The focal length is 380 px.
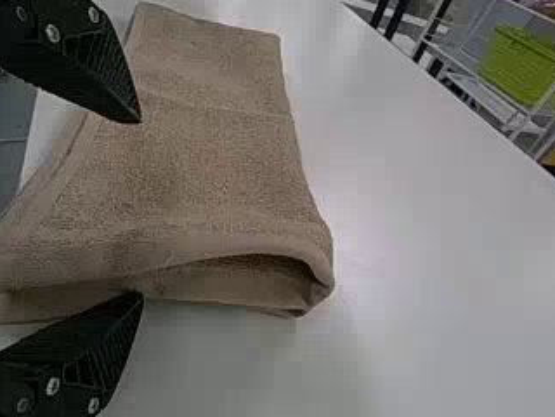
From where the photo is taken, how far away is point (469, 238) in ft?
1.060

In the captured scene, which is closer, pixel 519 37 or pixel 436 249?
pixel 436 249

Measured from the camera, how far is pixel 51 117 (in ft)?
0.922

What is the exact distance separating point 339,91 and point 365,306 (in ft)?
1.088

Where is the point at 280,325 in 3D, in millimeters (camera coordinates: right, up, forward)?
(1, -65, 209)

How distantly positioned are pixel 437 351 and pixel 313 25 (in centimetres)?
63.1

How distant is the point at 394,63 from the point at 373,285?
538mm

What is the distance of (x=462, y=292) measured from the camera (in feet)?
0.886

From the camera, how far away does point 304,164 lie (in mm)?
335

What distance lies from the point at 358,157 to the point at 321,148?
39 mm

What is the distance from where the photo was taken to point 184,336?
188 mm

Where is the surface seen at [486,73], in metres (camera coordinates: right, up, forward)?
(0.863, 0.556, 1.522)

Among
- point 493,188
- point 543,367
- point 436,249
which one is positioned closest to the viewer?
point 543,367

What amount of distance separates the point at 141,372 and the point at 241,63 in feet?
1.053

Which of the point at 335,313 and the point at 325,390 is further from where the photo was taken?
the point at 335,313

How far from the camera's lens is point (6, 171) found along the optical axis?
1215mm

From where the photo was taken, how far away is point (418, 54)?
1.948 metres

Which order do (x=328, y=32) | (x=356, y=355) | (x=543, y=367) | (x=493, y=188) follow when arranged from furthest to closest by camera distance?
(x=328, y=32) → (x=493, y=188) → (x=543, y=367) → (x=356, y=355)

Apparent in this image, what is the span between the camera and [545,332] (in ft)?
0.869

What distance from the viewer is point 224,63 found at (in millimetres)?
387

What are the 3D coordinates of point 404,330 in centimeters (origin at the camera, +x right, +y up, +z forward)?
(7.9, -7.6, 23.0)

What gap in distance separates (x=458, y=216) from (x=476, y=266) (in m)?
0.062

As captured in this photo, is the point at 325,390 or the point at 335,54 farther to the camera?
the point at 335,54
